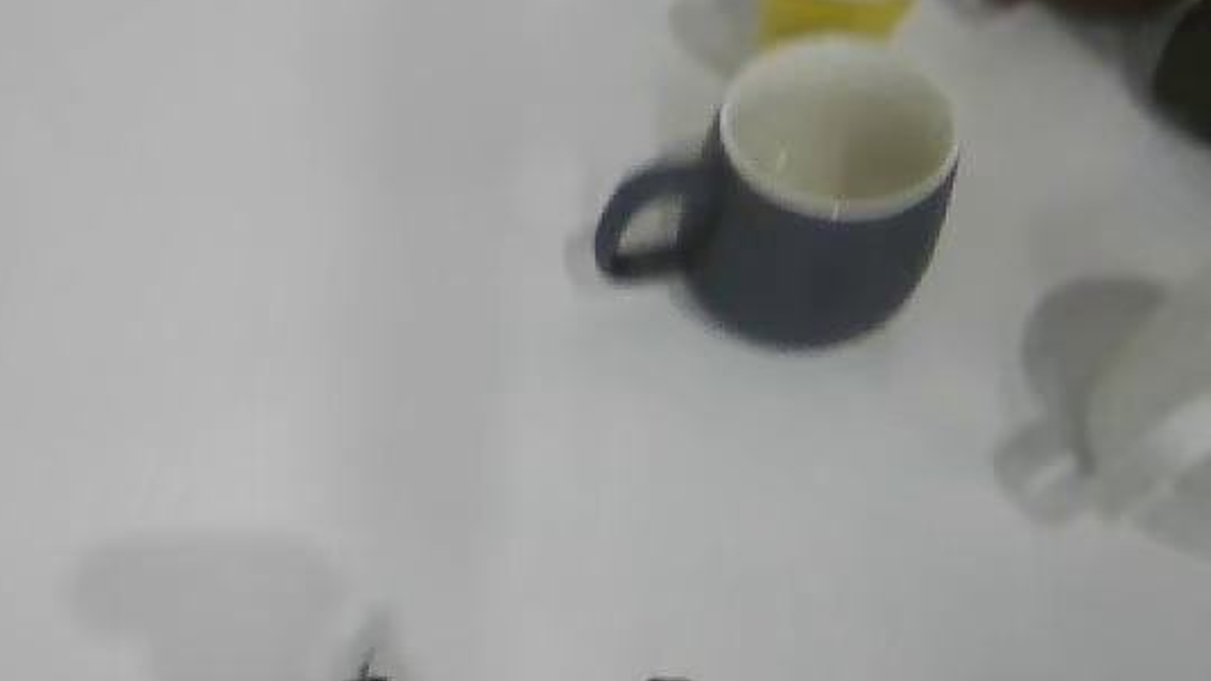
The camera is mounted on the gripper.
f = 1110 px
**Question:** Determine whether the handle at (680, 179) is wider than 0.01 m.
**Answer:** yes

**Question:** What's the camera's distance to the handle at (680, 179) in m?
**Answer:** 0.373

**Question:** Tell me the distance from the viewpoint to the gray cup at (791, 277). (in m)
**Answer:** 0.367

